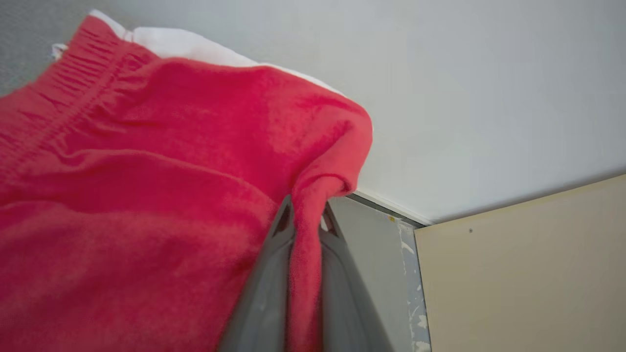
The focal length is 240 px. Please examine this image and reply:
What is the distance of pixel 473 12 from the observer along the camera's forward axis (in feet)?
0.844

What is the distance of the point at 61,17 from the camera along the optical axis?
0.570 feet

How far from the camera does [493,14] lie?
25.7 centimetres
